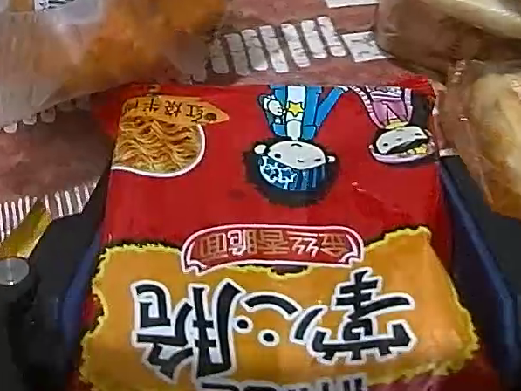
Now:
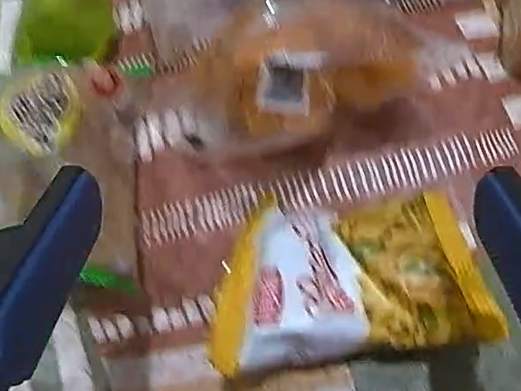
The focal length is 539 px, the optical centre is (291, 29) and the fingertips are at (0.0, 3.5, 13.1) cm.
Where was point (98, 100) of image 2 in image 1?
out of view
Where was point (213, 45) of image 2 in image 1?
[8, 7]
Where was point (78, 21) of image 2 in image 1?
out of view
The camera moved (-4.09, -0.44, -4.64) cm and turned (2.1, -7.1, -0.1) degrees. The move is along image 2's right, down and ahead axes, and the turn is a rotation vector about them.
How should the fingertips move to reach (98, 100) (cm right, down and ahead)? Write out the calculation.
In image 1: out of view, so can't triangulate
Estimated depth ≈ 18.4 cm
Right of the camera ≈ -7.0 cm
Down from the camera ≈ 2.6 cm
From the fingertips = (right, down, depth) − fingertips = (-7.0, 2.6, 18.4) − (0.0, 3.5, 13.1) = (-7.0, -0.9, 5.3) cm
Between the fingers? no
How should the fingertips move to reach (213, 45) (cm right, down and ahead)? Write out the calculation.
In image 1: (8, 7)
Lens distortion: too large to triangulate
Estimated depth ≈ 19.8 cm
Right of the camera = (x − centre x) × depth / focal length = (213 − 291) × 19.8 / 539 = -2.9 cm
Down from the camera = (y − centre y) × depth / focal length = (45 − 29) × 19.8 / 539 = 0.6 cm
From the fingertips = (right, down, depth) − fingertips = (-2.9, 0.6, 19.8) − (0.0, 3.5, 13.1) = (-2.9, -2.9, 6.7) cm
Between the fingers? no
